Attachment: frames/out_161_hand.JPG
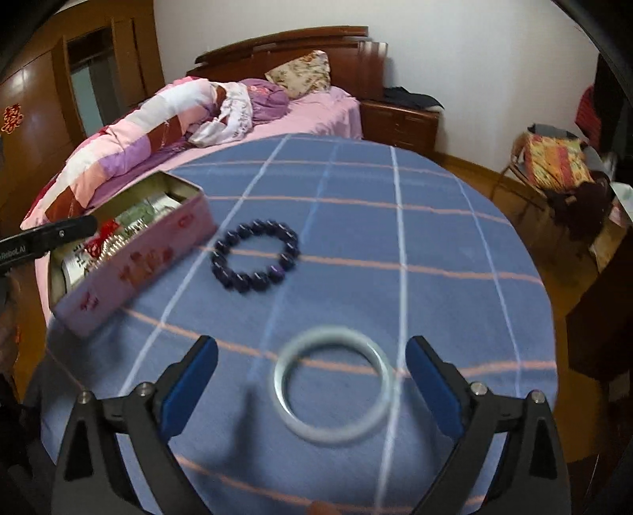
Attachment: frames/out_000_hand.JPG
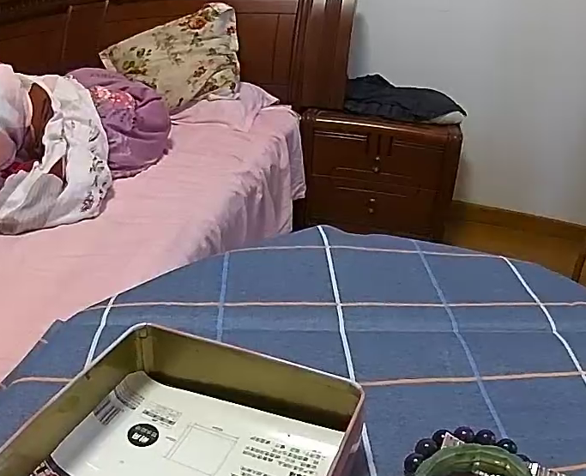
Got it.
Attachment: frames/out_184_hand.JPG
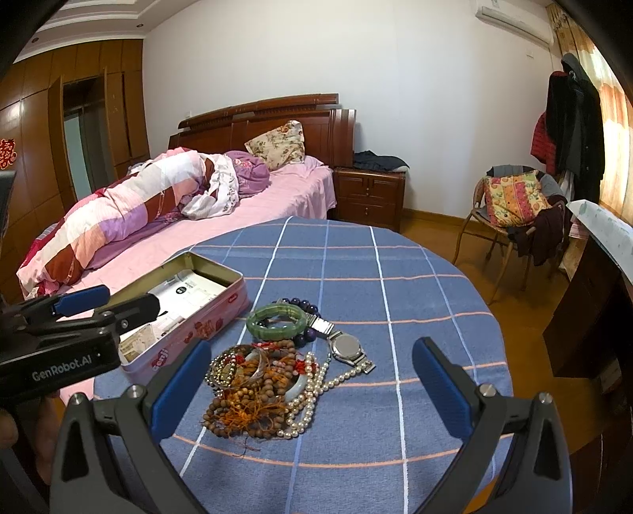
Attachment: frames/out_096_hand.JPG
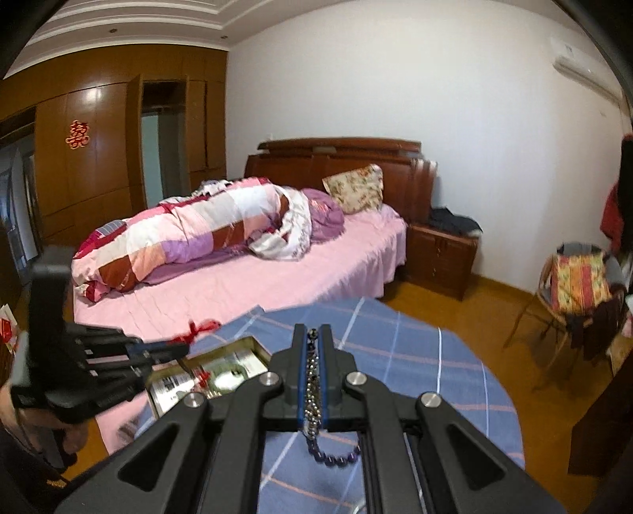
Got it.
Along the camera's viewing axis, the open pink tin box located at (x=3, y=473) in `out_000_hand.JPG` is 21.0 cm out.
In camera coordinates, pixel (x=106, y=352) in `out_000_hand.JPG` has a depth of 28.5 cm.
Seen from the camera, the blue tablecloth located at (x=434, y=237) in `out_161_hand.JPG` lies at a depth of 21.1 cm.
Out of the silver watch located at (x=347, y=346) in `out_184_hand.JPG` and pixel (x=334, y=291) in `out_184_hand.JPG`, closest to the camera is the silver watch located at (x=347, y=346) in `out_184_hand.JPG`.
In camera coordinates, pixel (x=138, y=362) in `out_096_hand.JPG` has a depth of 14.8 cm.
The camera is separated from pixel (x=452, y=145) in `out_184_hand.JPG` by 156.3 cm.
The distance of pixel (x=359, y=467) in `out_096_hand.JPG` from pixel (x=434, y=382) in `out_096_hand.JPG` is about 18.8 cm.
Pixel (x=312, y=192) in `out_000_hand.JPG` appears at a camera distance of 182.6 cm.
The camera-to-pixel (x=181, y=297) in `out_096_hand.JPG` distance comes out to 79.0 cm.
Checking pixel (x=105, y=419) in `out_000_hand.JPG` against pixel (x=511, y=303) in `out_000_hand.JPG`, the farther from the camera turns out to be pixel (x=511, y=303) in `out_000_hand.JPG`.
